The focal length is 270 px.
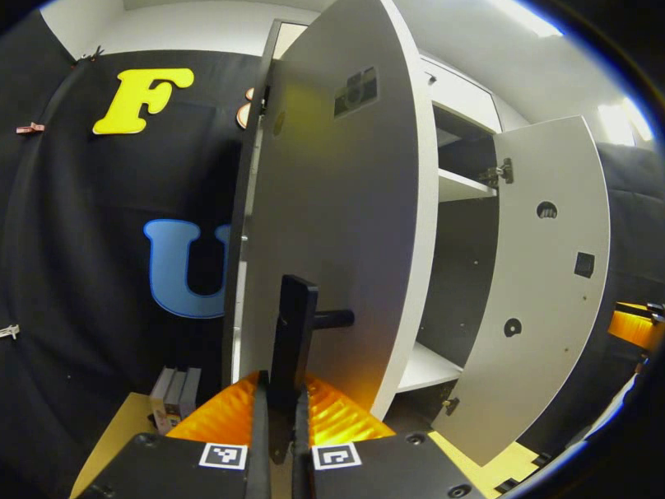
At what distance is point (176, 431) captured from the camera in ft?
0.203

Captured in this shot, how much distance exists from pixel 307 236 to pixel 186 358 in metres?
0.724

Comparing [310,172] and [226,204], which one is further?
[226,204]

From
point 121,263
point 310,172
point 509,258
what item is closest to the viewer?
point 310,172

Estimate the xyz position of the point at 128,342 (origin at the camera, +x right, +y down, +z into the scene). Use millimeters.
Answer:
(-560, 299, 543)

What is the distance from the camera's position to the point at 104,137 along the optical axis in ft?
1.489

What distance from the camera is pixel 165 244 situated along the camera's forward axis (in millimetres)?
598

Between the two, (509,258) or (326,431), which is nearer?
(326,431)

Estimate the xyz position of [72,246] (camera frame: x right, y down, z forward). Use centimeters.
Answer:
(-66.0, -1.6, 43.7)

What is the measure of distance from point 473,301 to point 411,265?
491 mm

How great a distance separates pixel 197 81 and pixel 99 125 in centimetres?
33.2

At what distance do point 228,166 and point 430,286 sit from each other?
2.157 ft

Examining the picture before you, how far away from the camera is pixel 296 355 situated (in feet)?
0.348

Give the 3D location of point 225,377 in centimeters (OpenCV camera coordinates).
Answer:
(-13.9, 19.8, 30.1)

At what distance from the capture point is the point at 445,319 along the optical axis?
57.9cm

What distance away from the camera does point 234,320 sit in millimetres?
303

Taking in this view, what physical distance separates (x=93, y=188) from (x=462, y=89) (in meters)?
0.864

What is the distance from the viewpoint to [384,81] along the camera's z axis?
11.7 cm

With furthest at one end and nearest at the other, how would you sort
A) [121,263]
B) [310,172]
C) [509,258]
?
[121,263] → [509,258] → [310,172]

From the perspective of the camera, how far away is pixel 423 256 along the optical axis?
10.9cm

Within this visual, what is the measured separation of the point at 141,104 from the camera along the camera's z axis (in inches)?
19.55

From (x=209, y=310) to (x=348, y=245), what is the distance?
673 mm

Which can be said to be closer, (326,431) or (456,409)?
(326,431)
